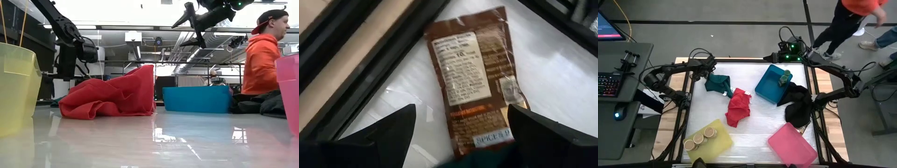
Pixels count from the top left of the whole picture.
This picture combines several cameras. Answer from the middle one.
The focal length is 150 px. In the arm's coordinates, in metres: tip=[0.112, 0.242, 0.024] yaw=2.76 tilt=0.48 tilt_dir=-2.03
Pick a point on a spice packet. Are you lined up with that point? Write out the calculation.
Spice packet: pixel (474, 84)
Going straight down, the gripper lands at: (460, 110)
Offset right in the image ≈ 0.013 m
Offset up in the image ≈ 0.024 m
Image right, in the arm's axes = (cos(yaw), sin(yaw)) = (cos(2.76), sin(2.76)) = (-0.928, 0.372)
Image up, in the arm's axes = (-sin(yaw), cos(yaw)) = (-0.372, -0.928)
Move = offset right * image right + offset up * image up = 0.013 * (-0.928, 0.372) + 0.024 * (-0.372, -0.928) = (-0.021, -0.017) m
New position = tip + move = (0.112, 0.242) + (-0.021, -0.017) = (0.091, 0.225) m
Length of the move = sqrt((-0.021)^2 + (-0.017)^2) = 0.027 m
Lined up (within 0.02 m)? 0.027 >= 0.02, so no
